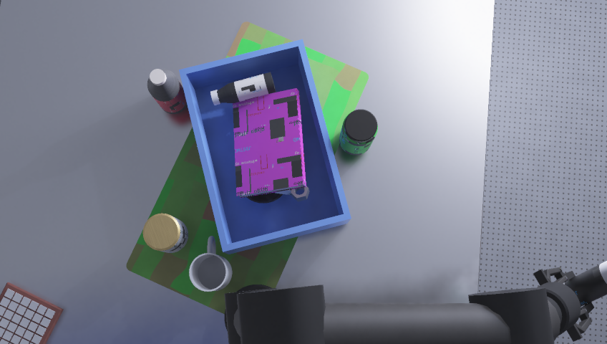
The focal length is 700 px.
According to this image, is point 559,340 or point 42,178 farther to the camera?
point 559,340

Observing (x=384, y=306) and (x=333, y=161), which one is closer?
(x=384, y=306)

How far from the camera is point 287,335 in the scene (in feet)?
2.464

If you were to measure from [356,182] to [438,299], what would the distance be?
0.988ft

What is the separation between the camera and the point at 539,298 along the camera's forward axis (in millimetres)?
879

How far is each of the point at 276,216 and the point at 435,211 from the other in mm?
341

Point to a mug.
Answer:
(210, 269)

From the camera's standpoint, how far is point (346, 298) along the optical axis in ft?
4.823

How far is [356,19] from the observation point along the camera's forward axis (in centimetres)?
156.6

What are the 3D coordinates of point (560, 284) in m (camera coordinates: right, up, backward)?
(0.376, -0.164, -1.025)

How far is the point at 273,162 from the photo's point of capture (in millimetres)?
1398

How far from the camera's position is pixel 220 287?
1.382 meters

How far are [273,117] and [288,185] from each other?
151 mm

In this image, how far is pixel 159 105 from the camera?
1489 millimetres

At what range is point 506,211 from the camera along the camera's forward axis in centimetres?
236.1

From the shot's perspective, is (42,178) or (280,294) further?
(42,178)

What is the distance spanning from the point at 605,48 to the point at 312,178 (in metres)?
1.477

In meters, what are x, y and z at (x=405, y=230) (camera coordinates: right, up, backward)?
(0.218, -0.125, -1.493)
